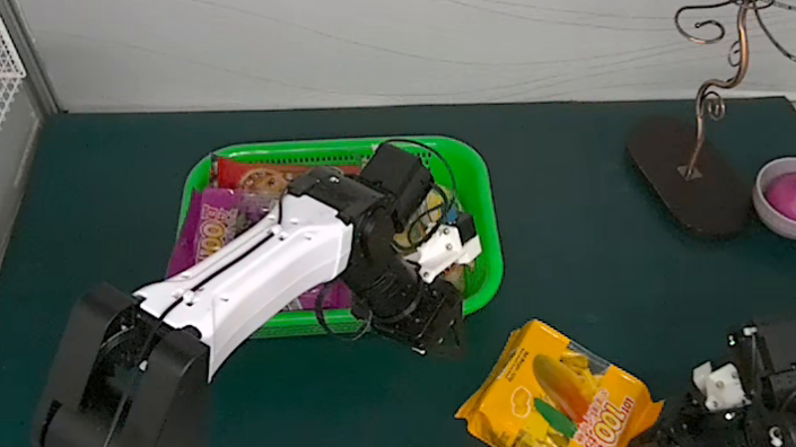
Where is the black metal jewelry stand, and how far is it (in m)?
(709, 20), 0.861 m
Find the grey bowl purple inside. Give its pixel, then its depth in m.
(795, 198), 1.049 m
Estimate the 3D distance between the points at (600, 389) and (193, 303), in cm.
51.3
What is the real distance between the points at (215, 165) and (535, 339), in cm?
45.2
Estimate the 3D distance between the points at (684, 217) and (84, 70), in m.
0.890
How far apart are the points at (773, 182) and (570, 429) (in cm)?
46.5
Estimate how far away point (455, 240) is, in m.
0.834
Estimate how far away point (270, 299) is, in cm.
58.7
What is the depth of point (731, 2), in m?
0.910
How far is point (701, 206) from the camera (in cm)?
111.6
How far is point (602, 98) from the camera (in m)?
1.277
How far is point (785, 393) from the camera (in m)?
0.699
